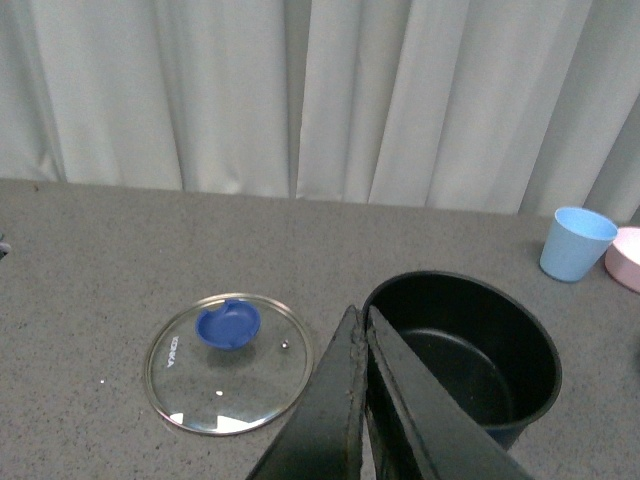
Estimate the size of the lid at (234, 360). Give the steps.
Actual size ≈ 16.9 cm
Endpoints: (151, 402), (303, 326)
Size in pixels = √((303 - 151)² + (402 - 326)²) = 170 px
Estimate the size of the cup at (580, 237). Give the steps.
Actual size ≈ 10.3 cm
Endpoints: (566, 281), (589, 211)
Size in pixels = √((589 - 566)² + (281 - 211)²) = 74 px
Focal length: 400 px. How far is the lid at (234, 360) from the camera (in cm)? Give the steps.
Distance from the camera = focal length × actual size / size in pixels = 400 × 16.9 / 170 = 39.8 cm
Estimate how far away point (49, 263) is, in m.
0.514
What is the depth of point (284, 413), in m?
0.366
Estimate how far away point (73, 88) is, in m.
0.593
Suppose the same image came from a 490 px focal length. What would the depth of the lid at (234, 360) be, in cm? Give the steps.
Distance from the camera = focal length × actual size / size in pixels = 490 × 16.9 / 170 = 48.7 cm
